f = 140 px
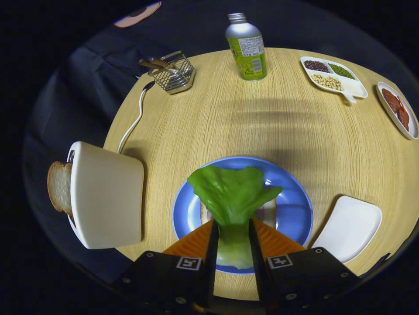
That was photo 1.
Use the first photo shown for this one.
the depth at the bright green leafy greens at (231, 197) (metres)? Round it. 0.15 m
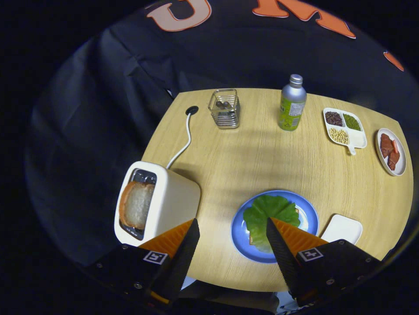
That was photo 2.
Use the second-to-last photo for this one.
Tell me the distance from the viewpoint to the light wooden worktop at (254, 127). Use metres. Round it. 0.24 m
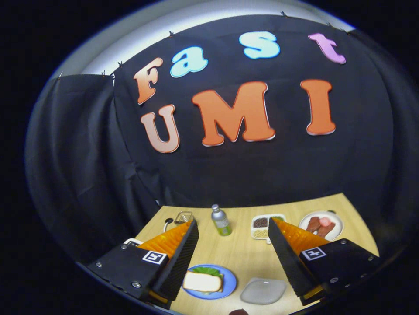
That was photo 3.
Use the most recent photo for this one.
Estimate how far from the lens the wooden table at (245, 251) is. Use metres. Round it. 0.43 m
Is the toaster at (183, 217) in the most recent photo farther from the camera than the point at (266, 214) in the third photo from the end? yes
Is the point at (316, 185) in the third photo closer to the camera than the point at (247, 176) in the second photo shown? no
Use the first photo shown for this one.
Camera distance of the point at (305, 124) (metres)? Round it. 0.20 m
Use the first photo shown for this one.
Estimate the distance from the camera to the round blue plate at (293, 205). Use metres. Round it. 0.16 m
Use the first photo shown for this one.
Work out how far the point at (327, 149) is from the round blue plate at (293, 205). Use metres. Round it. 0.12 m
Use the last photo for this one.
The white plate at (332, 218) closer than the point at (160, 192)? yes
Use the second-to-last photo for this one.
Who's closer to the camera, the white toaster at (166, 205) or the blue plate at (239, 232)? the white toaster
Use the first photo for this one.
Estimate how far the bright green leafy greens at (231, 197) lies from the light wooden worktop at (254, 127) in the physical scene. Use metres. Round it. 0.15 m
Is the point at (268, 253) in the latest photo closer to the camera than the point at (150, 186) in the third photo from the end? no
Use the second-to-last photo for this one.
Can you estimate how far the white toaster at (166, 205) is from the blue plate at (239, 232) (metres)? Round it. 0.19 m
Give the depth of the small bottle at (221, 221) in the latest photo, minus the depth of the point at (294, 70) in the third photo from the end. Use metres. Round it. 0.28 m
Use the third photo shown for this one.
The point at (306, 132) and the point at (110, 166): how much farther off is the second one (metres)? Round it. 0.45 m
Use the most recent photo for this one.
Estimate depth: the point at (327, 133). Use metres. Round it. 0.43 m
